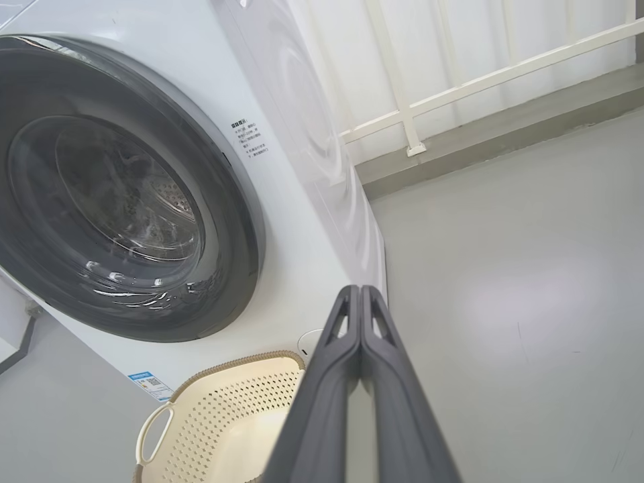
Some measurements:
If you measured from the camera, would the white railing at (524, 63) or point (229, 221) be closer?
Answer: Point (229, 221)
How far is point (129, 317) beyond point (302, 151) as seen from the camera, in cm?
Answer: 9.8cm
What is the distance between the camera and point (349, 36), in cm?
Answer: 103.3cm
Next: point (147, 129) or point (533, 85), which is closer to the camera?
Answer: Point (147, 129)
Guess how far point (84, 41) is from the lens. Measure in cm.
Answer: 36.3cm
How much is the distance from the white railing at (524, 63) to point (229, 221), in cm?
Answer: 110.1cm
